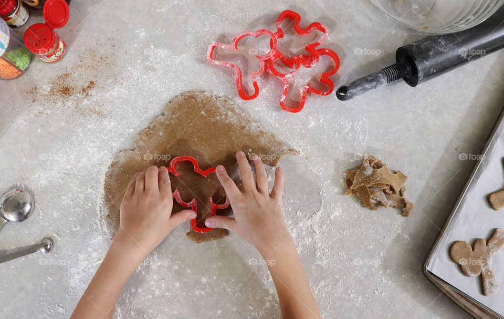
the red plastic lid at [39, 38] distance from viewpoint ... 0.475 meters.
estimated depth of pixel [356, 172] ... 0.528 meters.
the red plastic lid at [39, 38]–pixel [356, 172] distance ... 0.461 meters.
pixel [268, 132] depth value ... 0.533 meters.
pixel [362, 269] observed depth ... 0.537 meters.
